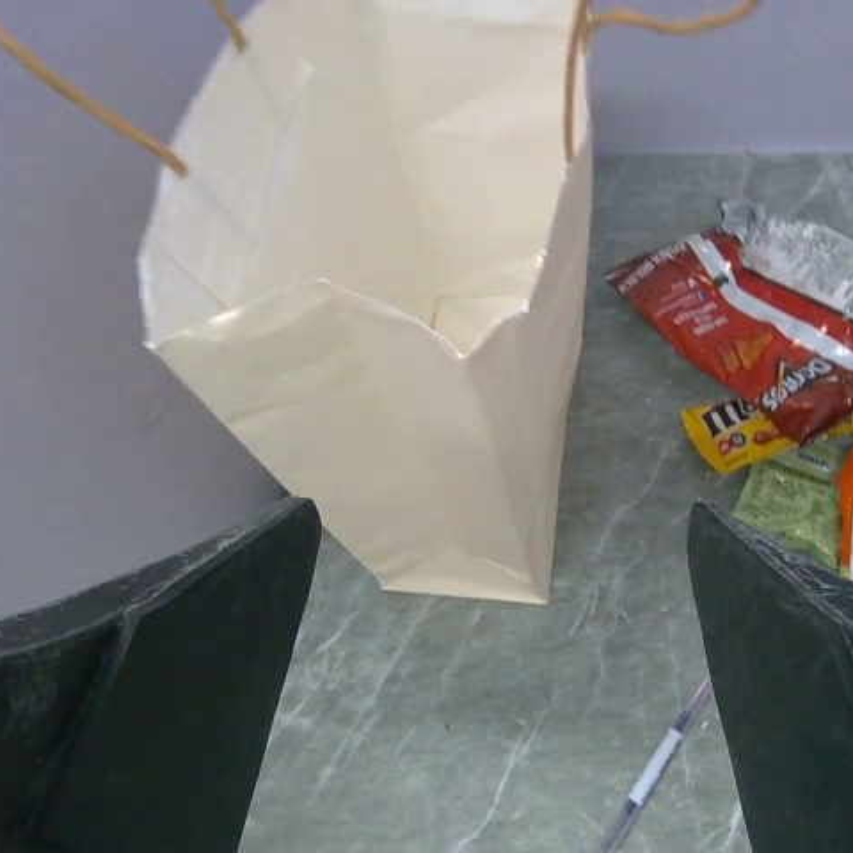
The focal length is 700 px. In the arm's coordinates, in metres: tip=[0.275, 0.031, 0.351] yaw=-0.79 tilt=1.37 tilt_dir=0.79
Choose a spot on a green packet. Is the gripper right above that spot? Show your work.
Green packet: at (788, 498)
Where the gripper would land: (581, 711)
Error right in the image: about 0.149 m
Error up in the image: about 0.136 m
Image right, in the arm's axes = (cos(yaw), sin(yaw)) = (cos(-0.79), sin(-0.79)) = (0.704, -0.710)
Image up, in the arm's axes = (-sin(yaw), cos(yaw)) = (0.710, 0.704)
Move = error right * image right + error up * image up = 0.149 * (0.704, -0.710) + 0.136 * (0.710, 0.704) = (0.201, -0.010) m
New position = tip + move = (0.275, 0.031) + (0.201, -0.010) = (0.476, 0.021) m
Length of the move = sqrt(0.201^2 + (-0.010)^2) = 0.201 m
Lined up (within 0.02 m)? 0.201 >= 0.02, so no
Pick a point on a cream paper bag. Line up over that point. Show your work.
Cream paper bag: at (365, 253)
Where the gripper would land: (581, 711)
Error right in the image: about -0.126 m
Error up in the image: about 0.259 m
Image right, in the arm's axes = (cos(yaw), sin(yaw)) = (cos(-0.79), sin(-0.79)) = (0.704, -0.710)
Image up, in the arm's axes = (-sin(yaw), cos(yaw)) = (0.710, 0.704)
Move = error right * image right + error up * image up = -0.126 * (0.704, -0.710) + 0.259 * (0.710, 0.704) = (0.095, 0.272) m
New position = tip + move = (0.275, 0.031) + (0.095, 0.272) = (0.370, 0.303) m
Length of the move = sqrt(0.095^2 + 0.272^2) = 0.288 m
Lined up before moving (within 0.02 m)? 0.288 >= 0.02, so no
